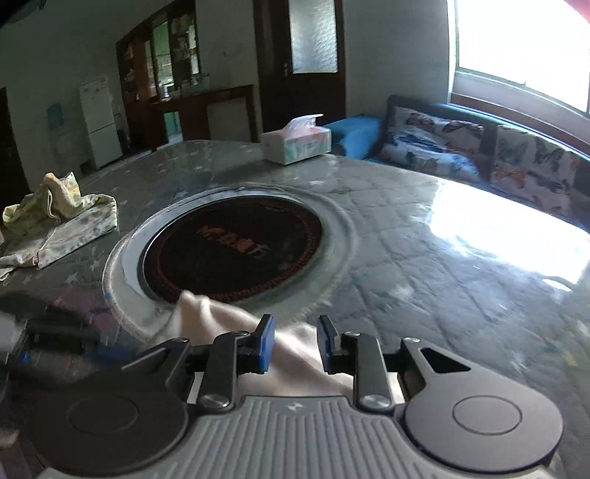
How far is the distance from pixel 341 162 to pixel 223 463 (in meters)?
0.54

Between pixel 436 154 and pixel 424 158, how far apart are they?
9.0cm

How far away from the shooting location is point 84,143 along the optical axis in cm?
298.8

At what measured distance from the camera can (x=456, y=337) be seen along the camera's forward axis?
19.4 cm

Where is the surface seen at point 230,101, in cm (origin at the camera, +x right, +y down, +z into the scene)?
(-64.4, -153.0, 236.3)

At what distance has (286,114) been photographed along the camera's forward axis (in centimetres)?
237.6

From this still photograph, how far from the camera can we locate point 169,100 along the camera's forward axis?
6.989 ft

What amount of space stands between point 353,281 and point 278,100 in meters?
2.59

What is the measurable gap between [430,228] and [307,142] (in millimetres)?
310

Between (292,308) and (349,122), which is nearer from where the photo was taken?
(292,308)

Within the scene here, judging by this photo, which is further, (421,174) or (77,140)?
(77,140)

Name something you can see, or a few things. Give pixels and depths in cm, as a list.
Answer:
- round table (424, 258): 27.8 cm
- black hotplate (232, 251): 31.3 cm
- tissue box (295, 142): 49.8 cm

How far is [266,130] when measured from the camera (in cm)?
242.5

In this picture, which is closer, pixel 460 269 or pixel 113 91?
pixel 460 269

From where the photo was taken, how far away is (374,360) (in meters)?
0.07

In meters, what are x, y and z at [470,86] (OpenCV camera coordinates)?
(1.491, -1.439, 1.631)

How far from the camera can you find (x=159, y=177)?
1.766 feet

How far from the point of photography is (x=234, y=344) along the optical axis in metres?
0.09
